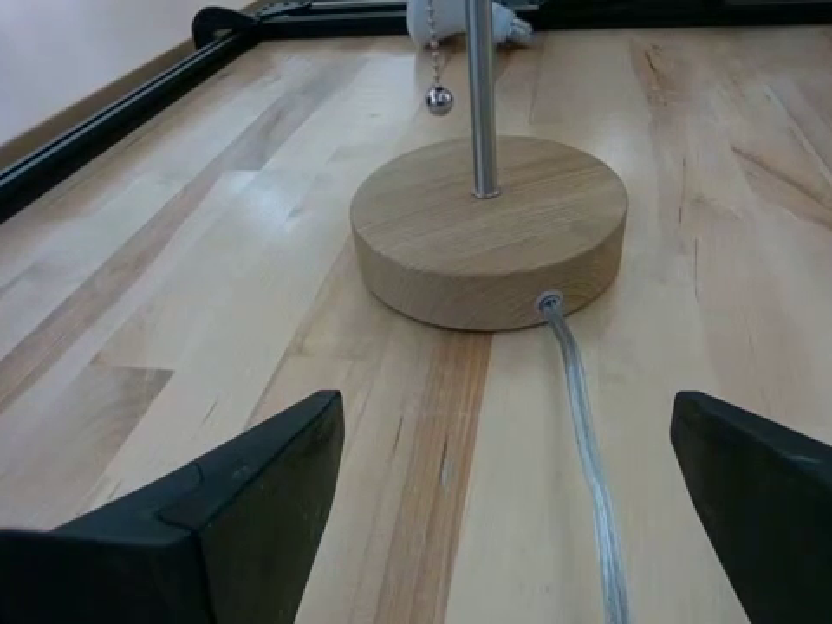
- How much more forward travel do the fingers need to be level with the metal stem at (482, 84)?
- Still 17.6 cm.
